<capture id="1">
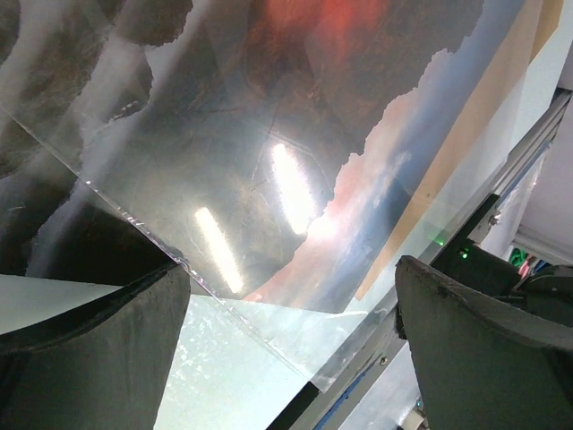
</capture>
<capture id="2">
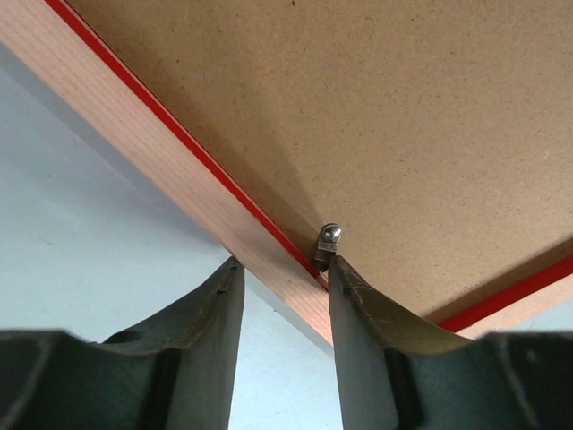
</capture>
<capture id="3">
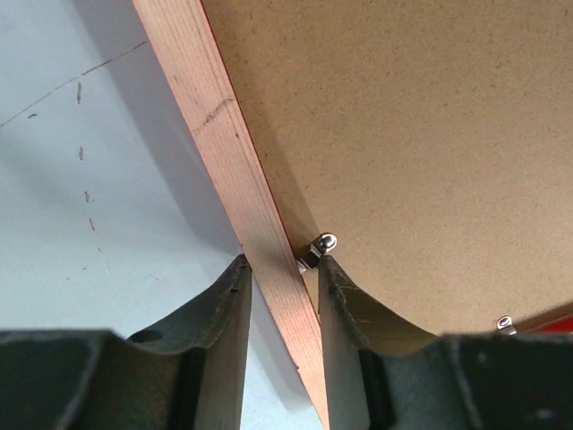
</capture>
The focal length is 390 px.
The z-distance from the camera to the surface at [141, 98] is 12.0 cm.
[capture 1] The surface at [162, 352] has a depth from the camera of 12.7 cm.
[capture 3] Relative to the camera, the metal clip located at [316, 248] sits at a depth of 15.2 cm.
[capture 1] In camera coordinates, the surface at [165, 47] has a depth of 10.5 cm.
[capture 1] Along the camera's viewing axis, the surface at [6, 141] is 8.9 cm out.
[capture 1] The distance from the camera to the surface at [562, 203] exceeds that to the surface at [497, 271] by 24.3 cm.
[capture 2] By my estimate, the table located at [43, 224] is 14.4 cm from the camera.
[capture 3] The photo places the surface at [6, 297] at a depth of 14.5 cm.
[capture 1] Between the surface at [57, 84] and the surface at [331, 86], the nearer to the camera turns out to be the surface at [57, 84].
